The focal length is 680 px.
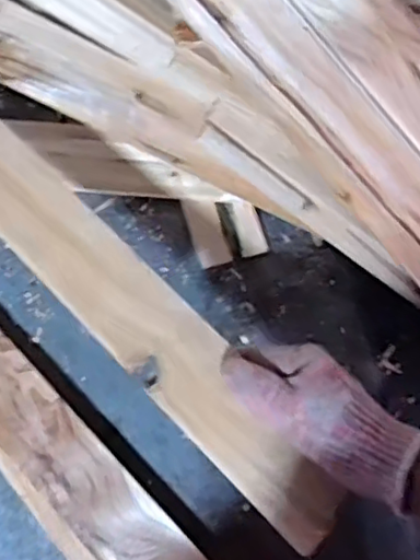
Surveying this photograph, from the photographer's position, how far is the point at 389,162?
21.88 inches

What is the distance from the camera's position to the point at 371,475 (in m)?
0.465

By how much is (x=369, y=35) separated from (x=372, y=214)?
14.3 centimetres

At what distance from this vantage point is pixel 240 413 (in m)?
0.499

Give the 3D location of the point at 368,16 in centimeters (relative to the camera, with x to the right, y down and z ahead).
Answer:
(12.3, -20.5, 52.0)

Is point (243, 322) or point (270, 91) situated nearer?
point (270, 91)

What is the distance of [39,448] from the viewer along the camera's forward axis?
0.633 metres

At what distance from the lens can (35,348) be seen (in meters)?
0.673

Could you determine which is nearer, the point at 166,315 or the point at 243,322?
the point at 166,315

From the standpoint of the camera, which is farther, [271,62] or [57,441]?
[57,441]

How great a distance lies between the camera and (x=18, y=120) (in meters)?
0.662

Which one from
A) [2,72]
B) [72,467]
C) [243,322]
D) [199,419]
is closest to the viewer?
[199,419]

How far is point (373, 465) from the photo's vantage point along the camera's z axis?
0.462m

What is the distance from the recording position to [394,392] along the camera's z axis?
704mm

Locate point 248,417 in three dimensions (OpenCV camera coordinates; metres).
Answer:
(0.025, 0.093, 0.499)

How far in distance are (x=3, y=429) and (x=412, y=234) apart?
0.398m

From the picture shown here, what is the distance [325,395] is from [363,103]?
0.229 meters

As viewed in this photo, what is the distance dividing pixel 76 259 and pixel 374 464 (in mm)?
253

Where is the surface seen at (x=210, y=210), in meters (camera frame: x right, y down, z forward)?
(0.000, -0.072, 0.694)

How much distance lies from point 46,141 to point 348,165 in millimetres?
304

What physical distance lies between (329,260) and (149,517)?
30.1 centimetres

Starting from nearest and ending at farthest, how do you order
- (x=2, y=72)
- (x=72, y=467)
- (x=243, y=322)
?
(x=2, y=72)
(x=72, y=467)
(x=243, y=322)

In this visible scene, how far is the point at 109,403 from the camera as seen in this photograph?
26.74 inches
